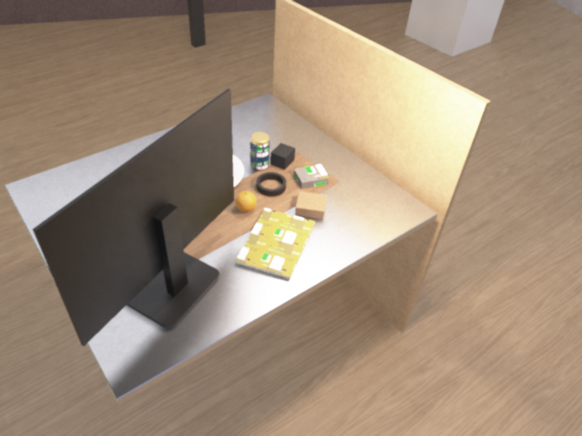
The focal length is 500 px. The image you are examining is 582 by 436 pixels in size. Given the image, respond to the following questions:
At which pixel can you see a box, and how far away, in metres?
(311, 176), 1.621 metres

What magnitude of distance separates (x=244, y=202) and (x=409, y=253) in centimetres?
66.5

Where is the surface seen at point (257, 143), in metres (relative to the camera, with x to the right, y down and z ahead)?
(-0.108, -0.242, 1.602)

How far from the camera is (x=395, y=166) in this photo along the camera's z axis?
1.678m

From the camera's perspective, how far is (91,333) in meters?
1.048

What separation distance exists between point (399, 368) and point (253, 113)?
3.691 ft

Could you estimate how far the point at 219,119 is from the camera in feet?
3.865

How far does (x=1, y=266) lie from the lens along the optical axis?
7.055 feet

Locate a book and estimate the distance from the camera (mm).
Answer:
(275, 243), 1417 mm

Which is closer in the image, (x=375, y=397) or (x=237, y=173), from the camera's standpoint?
(x=237, y=173)

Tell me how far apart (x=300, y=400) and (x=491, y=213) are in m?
1.438

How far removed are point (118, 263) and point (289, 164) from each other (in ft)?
2.651

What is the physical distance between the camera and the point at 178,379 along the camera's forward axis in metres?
1.819

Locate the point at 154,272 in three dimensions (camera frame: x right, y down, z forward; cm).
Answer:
(-32.8, 13.0, 118.0)

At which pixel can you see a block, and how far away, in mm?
[282,156], 1656 mm

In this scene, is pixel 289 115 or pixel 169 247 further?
pixel 289 115

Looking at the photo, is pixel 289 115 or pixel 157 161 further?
pixel 289 115

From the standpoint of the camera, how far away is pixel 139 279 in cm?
113.6

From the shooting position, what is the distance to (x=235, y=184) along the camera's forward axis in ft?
5.201

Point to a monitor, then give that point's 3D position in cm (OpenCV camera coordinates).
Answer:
[145, 227], at (-32.0, 2.0, 107.5)

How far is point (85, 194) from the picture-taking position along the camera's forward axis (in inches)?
34.44
